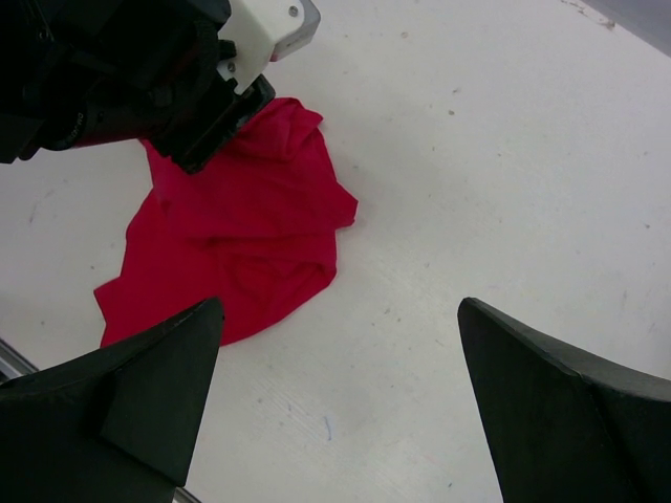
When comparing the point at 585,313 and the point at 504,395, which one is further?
the point at 585,313

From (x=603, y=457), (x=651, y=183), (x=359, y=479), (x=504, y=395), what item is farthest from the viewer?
(x=651, y=183)

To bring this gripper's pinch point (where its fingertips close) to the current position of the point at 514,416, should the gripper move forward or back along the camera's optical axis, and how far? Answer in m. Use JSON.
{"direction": "back", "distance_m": 0.047}

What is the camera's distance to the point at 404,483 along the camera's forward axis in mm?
414

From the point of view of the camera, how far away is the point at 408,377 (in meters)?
0.427

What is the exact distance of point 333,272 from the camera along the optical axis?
16.98 inches

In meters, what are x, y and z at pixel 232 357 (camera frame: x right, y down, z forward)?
(-0.116, 0.104, 0.429)

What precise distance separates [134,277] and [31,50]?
0.299 metres

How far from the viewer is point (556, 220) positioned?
0.447 metres

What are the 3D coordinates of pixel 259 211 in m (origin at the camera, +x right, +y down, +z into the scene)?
(-0.082, -0.046, 0.403)

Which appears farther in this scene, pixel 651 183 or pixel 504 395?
pixel 651 183

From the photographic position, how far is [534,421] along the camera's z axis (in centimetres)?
9.2

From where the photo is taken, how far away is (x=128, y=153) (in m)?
0.455

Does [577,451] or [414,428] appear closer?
[577,451]

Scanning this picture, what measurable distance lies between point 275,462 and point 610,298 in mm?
392

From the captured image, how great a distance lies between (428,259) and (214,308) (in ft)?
1.084

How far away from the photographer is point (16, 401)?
0.056 metres

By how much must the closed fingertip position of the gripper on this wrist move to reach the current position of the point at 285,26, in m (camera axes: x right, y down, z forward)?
(-0.035, -0.161, 0.103)

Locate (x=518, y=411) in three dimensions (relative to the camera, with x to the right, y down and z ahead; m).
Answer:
(0.043, 0.038, 0.101)

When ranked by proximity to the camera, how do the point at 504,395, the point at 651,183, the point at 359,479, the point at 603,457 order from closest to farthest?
the point at 603,457 → the point at 504,395 → the point at 359,479 → the point at 651,183

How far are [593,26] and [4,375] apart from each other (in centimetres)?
75.7

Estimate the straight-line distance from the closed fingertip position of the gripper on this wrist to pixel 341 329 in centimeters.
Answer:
28.9

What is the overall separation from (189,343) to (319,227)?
0.302 meters

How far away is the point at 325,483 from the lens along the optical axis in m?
0.414

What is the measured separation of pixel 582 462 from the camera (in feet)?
0.242

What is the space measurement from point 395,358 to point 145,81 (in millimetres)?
335

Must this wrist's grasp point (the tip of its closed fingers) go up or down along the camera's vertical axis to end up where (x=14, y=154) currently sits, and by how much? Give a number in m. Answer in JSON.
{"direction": "up", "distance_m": 0.066}
